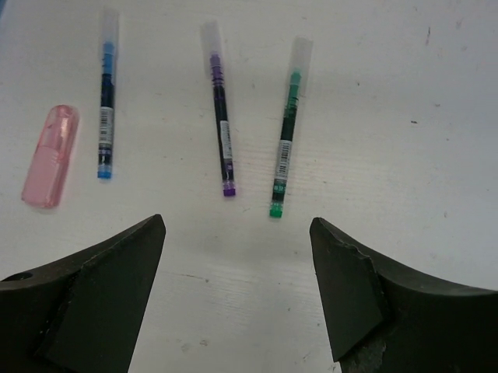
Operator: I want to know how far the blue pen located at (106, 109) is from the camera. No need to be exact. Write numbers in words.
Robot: Twenty-four centimetres
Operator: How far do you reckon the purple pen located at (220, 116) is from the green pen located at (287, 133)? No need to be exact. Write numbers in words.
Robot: Five centimetres
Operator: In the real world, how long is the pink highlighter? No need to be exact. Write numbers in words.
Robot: Nine centimetres
